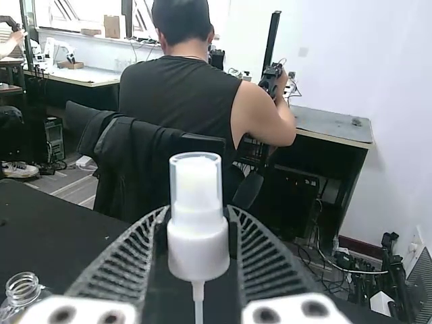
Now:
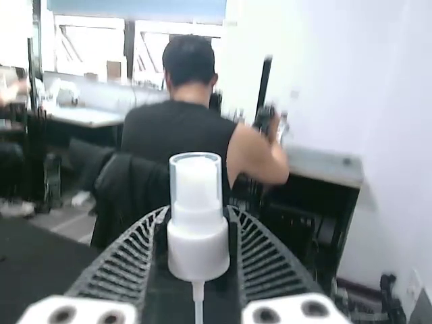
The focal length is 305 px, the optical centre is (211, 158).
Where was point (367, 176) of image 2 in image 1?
[375, 136]
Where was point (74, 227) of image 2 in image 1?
[79, 188]
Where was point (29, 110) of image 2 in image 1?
[26, 69]
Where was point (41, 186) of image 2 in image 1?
[44, 148]
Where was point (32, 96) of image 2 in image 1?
[27, 54]
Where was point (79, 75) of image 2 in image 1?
[76, 31]
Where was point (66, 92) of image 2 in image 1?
[63, 51]
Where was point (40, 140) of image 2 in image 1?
[39, 101]
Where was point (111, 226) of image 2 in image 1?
[115, 191]
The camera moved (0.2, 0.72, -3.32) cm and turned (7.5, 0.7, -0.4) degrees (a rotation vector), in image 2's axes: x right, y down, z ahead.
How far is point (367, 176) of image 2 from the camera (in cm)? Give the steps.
In image 1: (375, 136)
Lens distortion: small
With the camera's turn undone = (375, 136) rotated by (-7.5, -0.7, 0.4) degrees = (370, 177)
Disparity in x = 370 − 367 = 3 px, too small to triangulate
Estimated depth ≈ 171.3 cm
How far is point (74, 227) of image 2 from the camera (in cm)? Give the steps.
In image 1: (79, 188)
Lens distortion: small
With the camera's turn undone = (79, 188) rotated by (-7.5, -0.7, 0.4) degrees = (71, 228)
Disparity in x = 71 − 74 = -3 px, too small to triangulate
Estimated depth ≈ 198.8 cm
